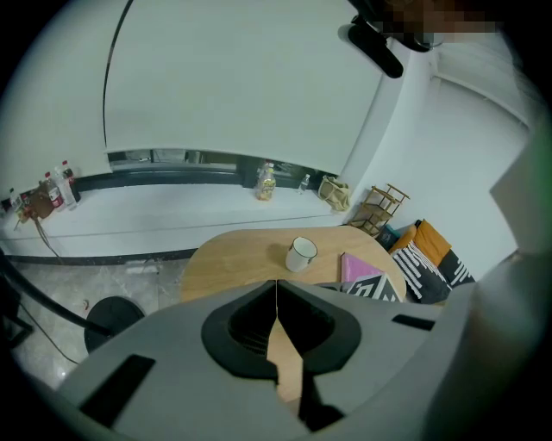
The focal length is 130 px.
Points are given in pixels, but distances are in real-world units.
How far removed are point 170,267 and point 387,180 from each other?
2.440m

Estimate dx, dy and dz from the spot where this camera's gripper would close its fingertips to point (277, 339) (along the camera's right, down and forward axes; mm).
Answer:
(-5, 220, 120)

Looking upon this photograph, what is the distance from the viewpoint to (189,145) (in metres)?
0.525

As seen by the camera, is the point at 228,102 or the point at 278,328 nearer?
the point at 278,328

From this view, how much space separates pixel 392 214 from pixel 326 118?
5.464 feet

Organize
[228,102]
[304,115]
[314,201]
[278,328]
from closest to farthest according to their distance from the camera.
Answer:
[278,328] → [228,102] → [304,115] → [314,201]

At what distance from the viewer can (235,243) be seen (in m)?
0.416

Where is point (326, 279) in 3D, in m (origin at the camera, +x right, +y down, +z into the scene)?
(0.170, 0.207, 0.402)

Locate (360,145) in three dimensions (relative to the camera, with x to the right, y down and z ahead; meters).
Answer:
(0.785, -0.681, 1.005)

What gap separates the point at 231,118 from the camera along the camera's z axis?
0.537m

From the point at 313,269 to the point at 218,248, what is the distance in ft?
1.053

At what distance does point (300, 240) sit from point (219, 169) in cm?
85.2

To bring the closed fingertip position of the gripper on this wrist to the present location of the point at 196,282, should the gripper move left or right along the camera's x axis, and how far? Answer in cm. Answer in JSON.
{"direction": "left", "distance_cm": 20.9}

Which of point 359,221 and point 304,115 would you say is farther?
point 359,221

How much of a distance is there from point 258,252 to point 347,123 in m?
1.163

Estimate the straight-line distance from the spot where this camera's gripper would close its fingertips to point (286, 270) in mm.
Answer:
304

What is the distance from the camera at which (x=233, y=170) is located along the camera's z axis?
96.1cm

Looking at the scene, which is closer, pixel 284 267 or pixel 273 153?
pixel 284 267

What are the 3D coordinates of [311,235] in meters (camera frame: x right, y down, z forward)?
(0.161, 0.077, 0.573)

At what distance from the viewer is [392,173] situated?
4.476ft

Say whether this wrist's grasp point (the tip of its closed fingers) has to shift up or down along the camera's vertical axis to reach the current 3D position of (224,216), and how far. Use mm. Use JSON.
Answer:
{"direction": "up", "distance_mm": 64}

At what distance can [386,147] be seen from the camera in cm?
93.9

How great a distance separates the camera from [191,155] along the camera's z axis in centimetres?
77.7

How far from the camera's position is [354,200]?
4.131 feet

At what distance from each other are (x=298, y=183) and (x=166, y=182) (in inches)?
41.35

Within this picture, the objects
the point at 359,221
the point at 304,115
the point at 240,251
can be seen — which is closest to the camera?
the point at 240,251

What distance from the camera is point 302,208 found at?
0.938 meters
